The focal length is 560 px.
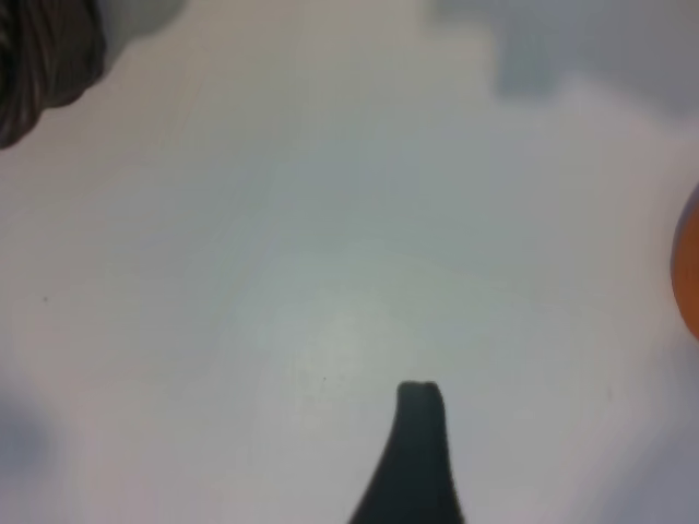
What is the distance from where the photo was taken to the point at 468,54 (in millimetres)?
277

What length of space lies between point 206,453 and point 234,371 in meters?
0.049

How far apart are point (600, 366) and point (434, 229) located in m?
0.106

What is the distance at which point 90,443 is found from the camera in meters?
0.318

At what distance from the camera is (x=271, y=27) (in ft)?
0.948

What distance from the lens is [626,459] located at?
0.284 metres

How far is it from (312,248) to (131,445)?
15.2 cm

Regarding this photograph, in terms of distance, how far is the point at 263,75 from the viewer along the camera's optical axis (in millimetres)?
292

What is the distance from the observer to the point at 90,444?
318mm

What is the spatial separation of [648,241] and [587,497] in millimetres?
133

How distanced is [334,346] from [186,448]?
102mm

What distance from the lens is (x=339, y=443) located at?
0.301 m

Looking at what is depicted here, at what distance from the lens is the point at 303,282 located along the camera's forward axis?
0.297 metres

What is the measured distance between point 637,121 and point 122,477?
1.078ft

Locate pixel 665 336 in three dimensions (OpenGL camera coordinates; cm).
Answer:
(15.3, -4.3, -27.6)

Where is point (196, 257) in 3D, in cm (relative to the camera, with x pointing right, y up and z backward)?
(-8.5, -0.4, -30.3)

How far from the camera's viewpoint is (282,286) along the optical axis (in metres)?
0.298

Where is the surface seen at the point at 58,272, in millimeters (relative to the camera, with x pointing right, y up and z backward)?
(-163, -12, -312)
